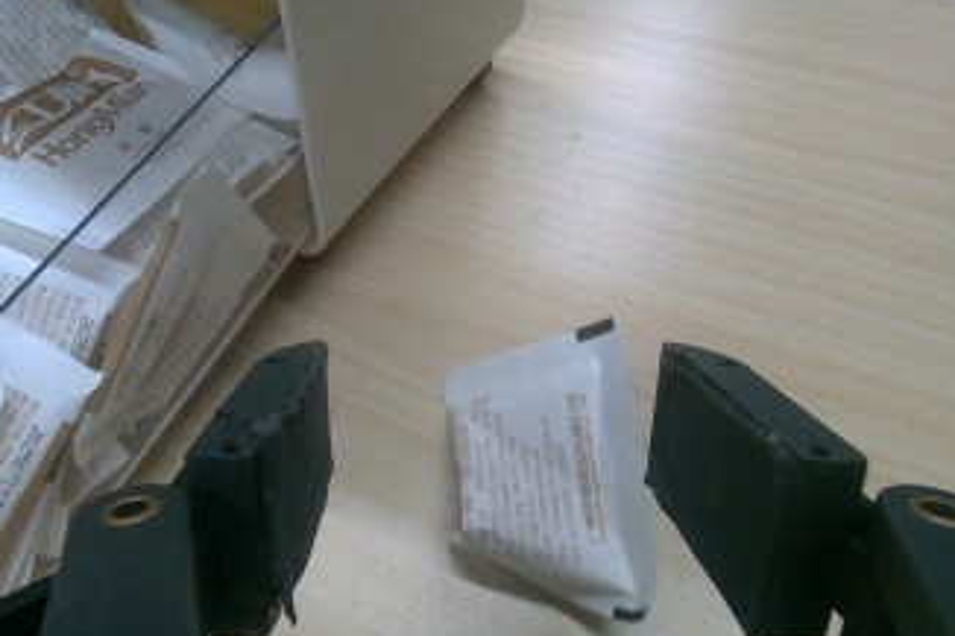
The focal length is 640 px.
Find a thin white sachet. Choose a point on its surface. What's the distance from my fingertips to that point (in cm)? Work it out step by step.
Where the fingertips would meet: pixel (482, 392), depth ≈ 11.2 cm
Thin white sachet: pixel (540, 400), depth ≈ 15.6 cm
Ahead = object depth - fingertip depth = 15.6 - 11.2 = 4.4 cm
Right of the fingertips ≈ 1.8 cm
Down from the fingertips ≈ 0.5 cm
Straight-line distance = √(ahead² + right² + down²) = √(4.4² + 1.8² + 0.5²) = 4.8 cm
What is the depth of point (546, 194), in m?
0.23
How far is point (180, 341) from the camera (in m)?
0.14
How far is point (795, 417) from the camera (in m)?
0.08
